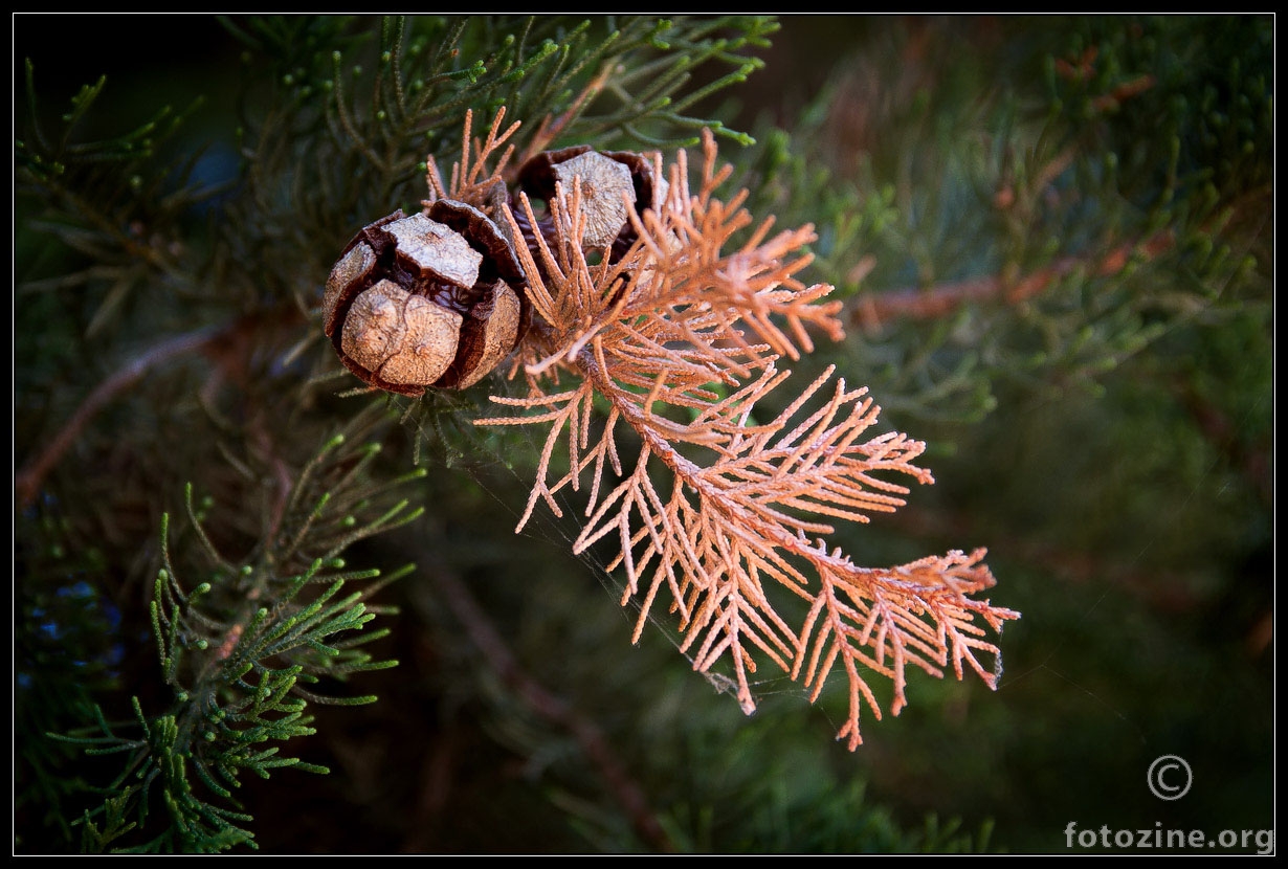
1. Length of the conifer sprig located at column 727, row 458 (longest side) in mm? Answer in JSON.
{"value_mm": 93}
2. Find the depth of the conifer sprig located at column 727, row 458. Report lengths in mm. Answer in JSON.
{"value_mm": 140}
